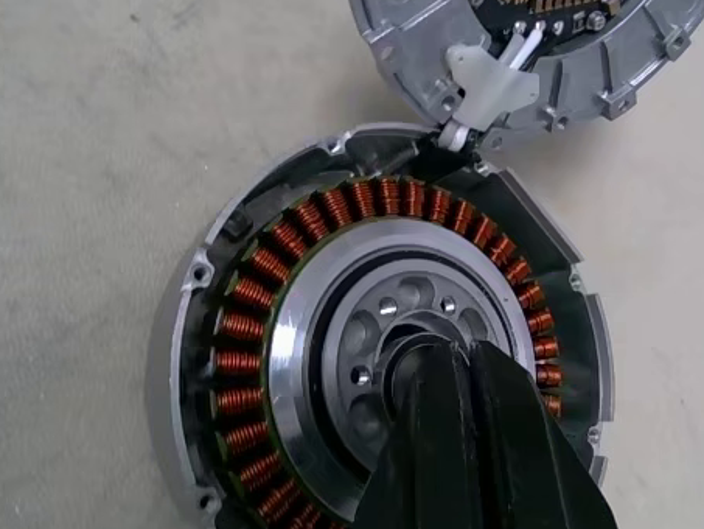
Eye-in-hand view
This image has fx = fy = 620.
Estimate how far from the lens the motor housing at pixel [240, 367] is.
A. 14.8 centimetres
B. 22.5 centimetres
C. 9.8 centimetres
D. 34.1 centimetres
C
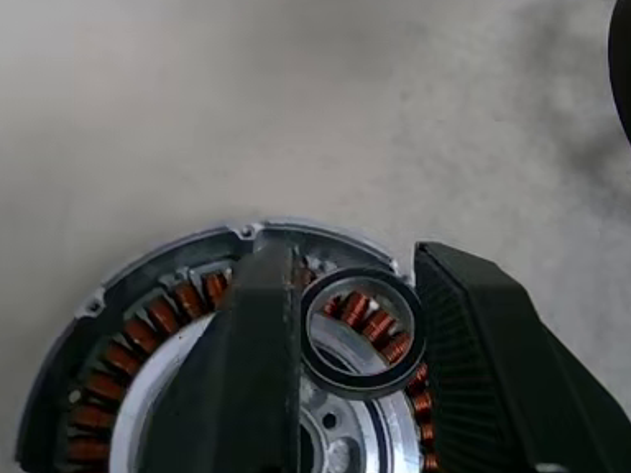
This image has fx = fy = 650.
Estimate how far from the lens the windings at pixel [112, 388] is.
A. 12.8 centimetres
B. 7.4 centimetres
A
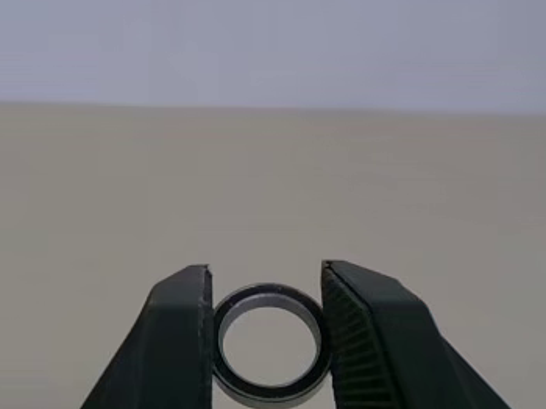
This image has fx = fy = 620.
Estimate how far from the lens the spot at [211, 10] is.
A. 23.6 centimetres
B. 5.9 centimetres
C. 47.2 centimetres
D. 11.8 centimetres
C
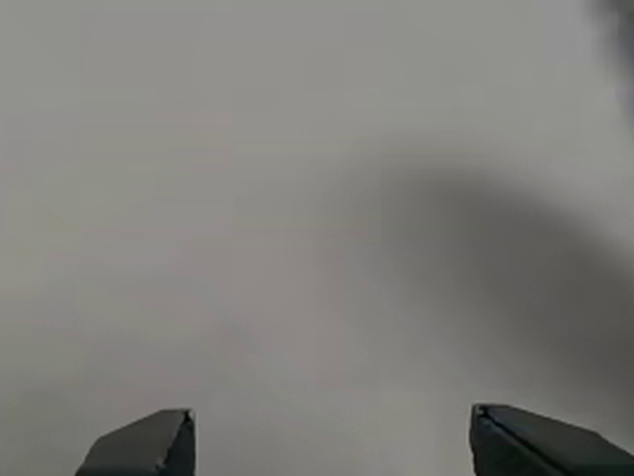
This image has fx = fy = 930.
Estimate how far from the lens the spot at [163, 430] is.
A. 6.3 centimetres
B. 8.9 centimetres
B
